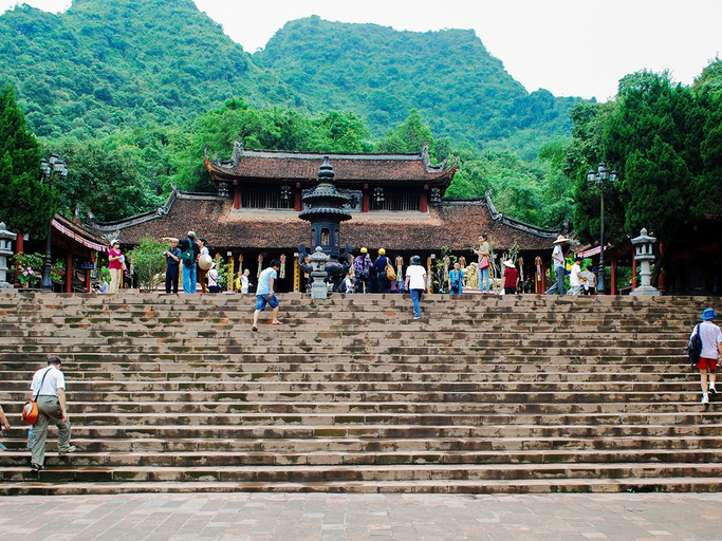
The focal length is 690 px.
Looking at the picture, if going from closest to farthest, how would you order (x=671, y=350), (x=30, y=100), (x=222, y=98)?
(x=671, y=350)
(x=30, y=100)
(x=222, y=98)

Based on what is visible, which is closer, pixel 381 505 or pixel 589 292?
pixel 381 505

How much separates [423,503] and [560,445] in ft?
7.80

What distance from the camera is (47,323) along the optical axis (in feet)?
39.6

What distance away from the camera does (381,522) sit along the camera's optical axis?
249 inches

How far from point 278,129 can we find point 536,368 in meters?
39.2

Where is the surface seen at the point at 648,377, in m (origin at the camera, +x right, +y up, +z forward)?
(4.35, -1.62, 10.52)

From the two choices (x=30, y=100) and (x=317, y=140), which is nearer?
(x=317, y=140)

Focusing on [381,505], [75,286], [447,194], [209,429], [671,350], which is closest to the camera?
[381,505]

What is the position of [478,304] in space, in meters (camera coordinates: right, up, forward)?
(2.34, -0.69, 13.83)

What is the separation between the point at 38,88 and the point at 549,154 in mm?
46622

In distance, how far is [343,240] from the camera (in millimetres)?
27372

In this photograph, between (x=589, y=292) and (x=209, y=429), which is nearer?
(x=209, y=429)

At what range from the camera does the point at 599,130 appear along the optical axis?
30448 millimetres

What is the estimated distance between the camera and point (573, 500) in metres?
7.22

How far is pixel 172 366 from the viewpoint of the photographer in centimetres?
1052

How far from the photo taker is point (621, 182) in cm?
1873

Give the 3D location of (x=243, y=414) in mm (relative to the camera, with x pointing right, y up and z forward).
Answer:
(-1539, -1892, 9078)

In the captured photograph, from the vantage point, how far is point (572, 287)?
16981 mm

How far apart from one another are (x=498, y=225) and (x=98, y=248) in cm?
1553

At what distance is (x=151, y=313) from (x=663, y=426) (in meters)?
8.66

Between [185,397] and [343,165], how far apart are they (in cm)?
2209

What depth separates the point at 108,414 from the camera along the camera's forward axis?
29.4 feet
